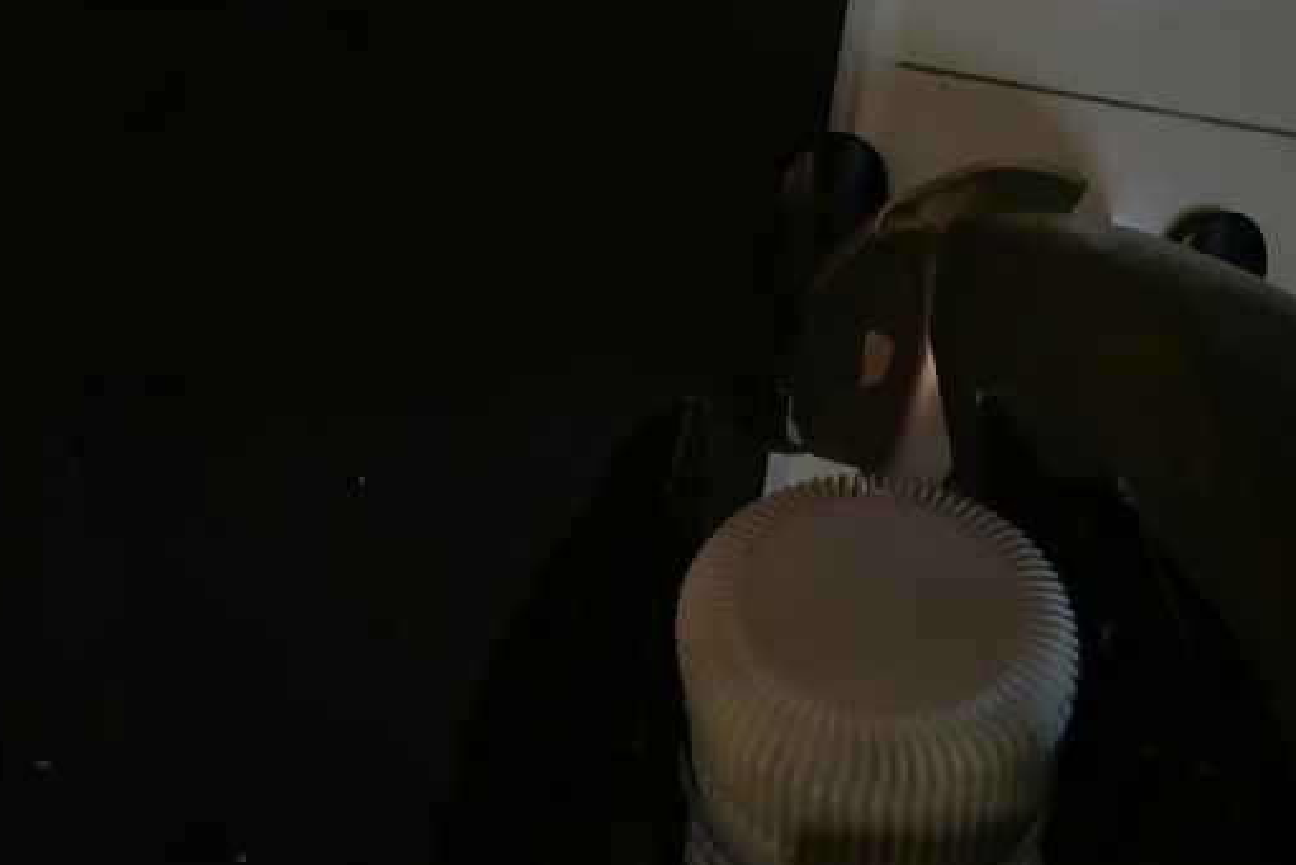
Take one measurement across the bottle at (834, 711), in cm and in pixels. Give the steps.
Physical size ≈ 2.6 cm
Edge pixels: (686, 708), (1069, 717)
Apparent size = √((1069 − 686)² + (717 − 708)²) = 383 px
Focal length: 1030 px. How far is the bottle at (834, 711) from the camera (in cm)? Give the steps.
Distance = focal length × physical size ÷ apparent size = 1030 × 2.6 ÷ 383 = 7.0 cm
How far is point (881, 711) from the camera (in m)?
0.066
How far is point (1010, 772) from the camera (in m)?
0.066
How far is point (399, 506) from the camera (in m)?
0.640
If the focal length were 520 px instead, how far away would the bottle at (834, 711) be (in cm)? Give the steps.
Distance = focal length × physical size ÷ apparent size = 520 × 2.6 ÷ 383 = 3.5 cm
